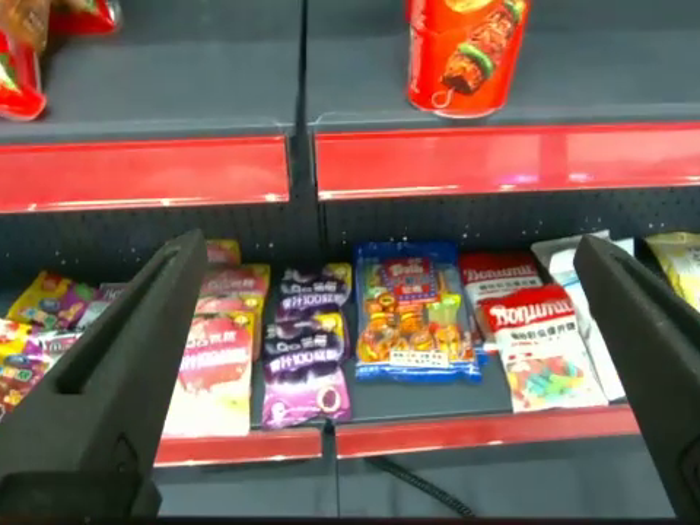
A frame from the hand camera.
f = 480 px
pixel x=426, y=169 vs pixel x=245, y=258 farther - pixel x=245, y=258
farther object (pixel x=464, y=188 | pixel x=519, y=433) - pixel x=519, y=433
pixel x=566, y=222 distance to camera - 77.6 centimetres
